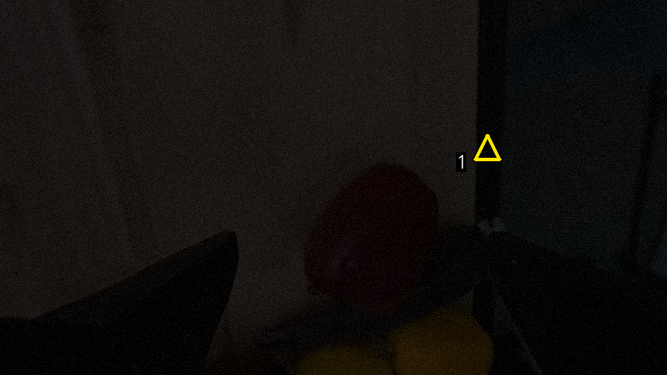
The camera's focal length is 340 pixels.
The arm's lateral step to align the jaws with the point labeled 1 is 3.8 in right.
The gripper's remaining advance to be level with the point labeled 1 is 5.5 in.
